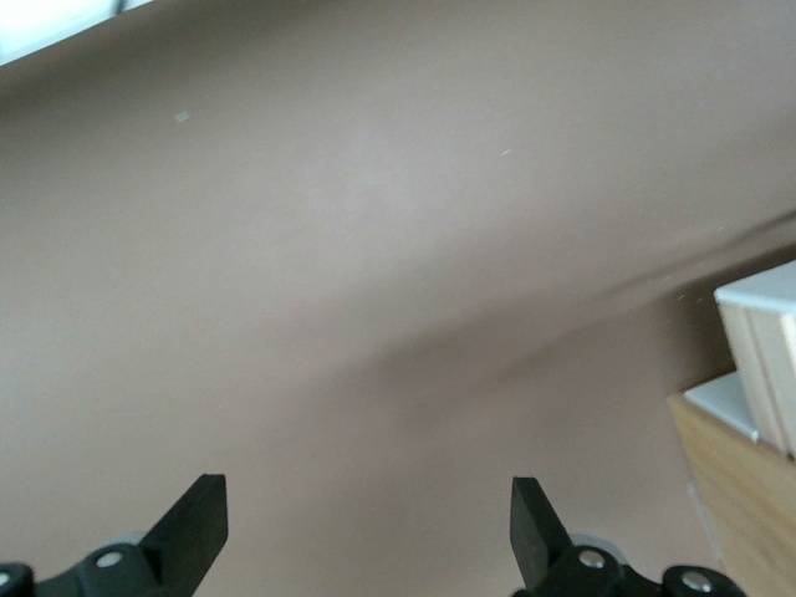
Along the tool axis, the drawer at (766, 362) sits beyond the tool tip by 8 in.
Seen from the wrist camera, the drawer at (766, 362) is offset from the fingertips by 11 in to the right.
